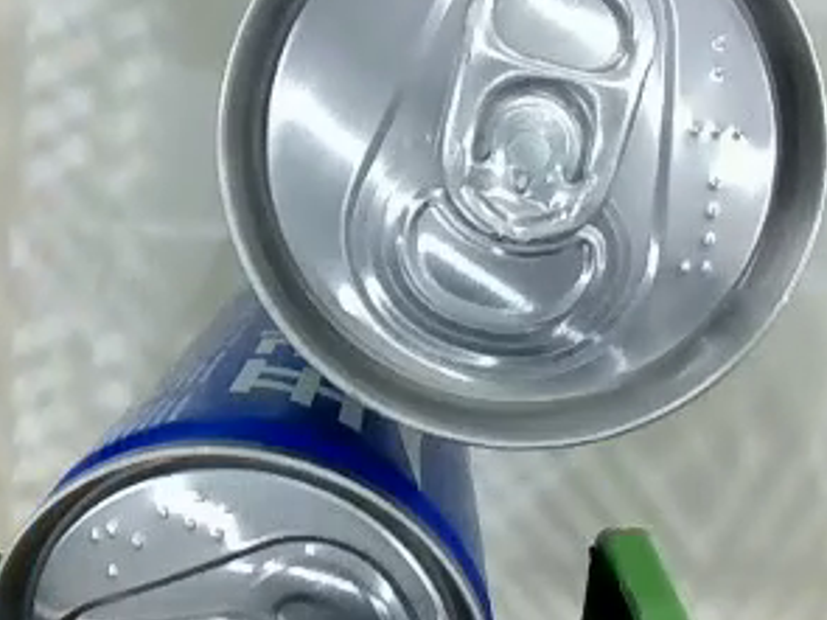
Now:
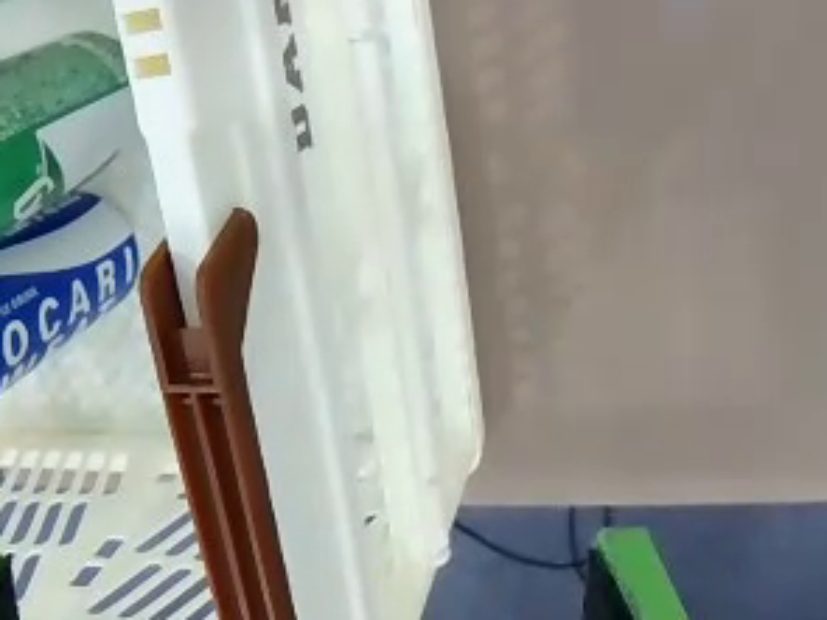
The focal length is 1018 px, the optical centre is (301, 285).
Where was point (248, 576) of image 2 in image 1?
out of view
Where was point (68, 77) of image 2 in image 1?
hidden
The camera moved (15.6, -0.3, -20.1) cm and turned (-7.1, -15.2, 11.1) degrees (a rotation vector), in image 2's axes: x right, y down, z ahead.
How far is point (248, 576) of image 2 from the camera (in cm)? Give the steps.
Same point in image 1: out of view, so can't triangulate
Depth ≈ 18.5 cm
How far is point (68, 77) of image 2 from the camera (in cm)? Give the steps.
Same point in image 1: hidden, so can't triangulate
Depth ≈ 33.1 cm
